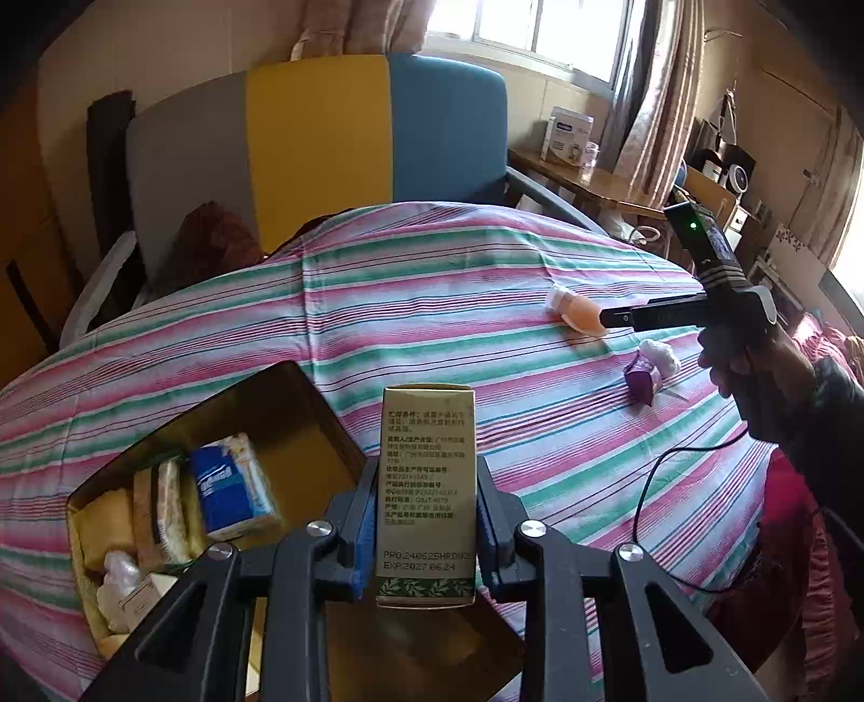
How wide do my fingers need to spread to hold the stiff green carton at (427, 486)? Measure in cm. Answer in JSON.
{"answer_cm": 3.0}
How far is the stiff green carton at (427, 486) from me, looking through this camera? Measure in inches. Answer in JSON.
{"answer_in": 3.8}
